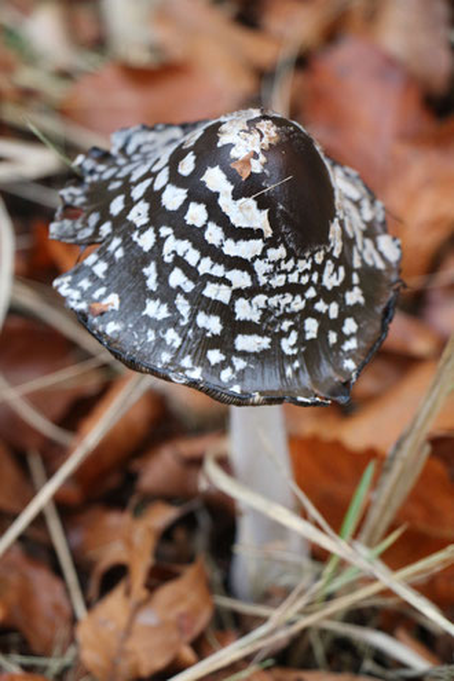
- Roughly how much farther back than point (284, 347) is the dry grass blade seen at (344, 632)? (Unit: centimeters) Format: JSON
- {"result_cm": 3.1}
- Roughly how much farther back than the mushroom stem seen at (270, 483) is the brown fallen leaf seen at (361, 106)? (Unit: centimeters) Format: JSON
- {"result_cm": 6.9}
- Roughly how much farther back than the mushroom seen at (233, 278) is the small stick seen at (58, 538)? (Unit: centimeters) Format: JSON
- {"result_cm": 6.1}
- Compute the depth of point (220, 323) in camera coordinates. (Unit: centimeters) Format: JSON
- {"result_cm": 17.9}
